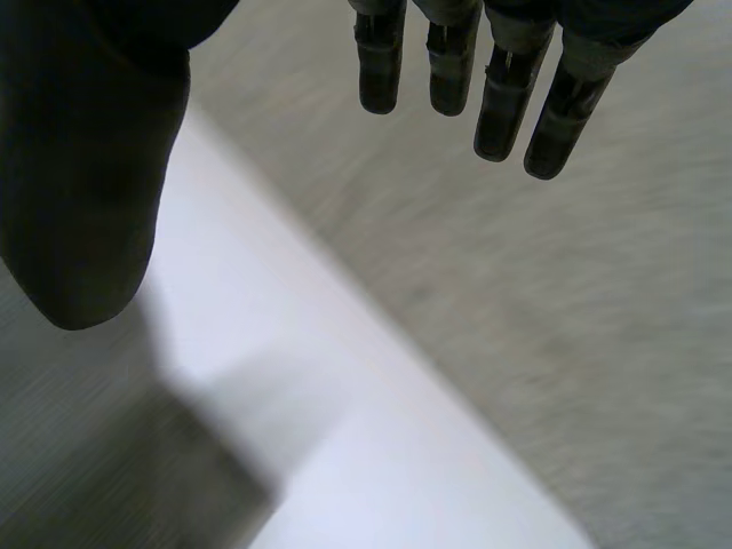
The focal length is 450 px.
Camera-to-pixel column 368, row 245 range?
Approximately 70.3 cm.

Depth to pixel column 554, row 213, please.
60.6 cm or so.

Is pixel column 263, row 403 less than 69 cm out from the lens? (Y/N)
Y

How distant is pixel column 263, row 403 from pixel column 284, row 301?
About 16.6 cm, straight-line.

